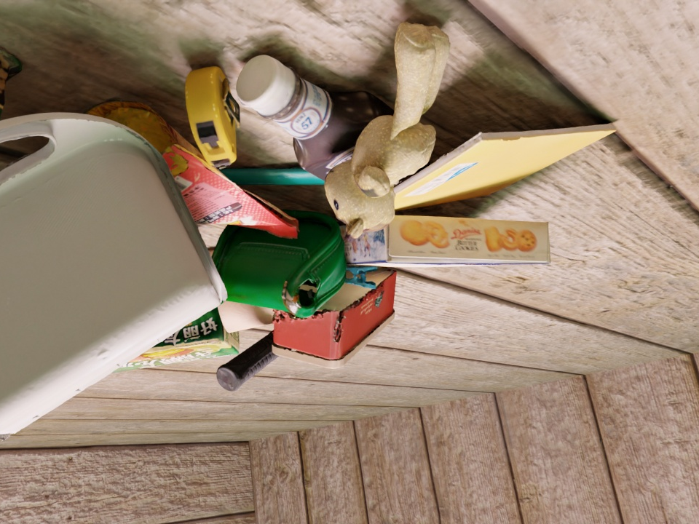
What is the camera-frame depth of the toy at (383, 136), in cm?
46.2
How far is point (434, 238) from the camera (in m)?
0.680
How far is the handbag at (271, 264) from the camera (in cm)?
64.6
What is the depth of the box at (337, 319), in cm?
74.6
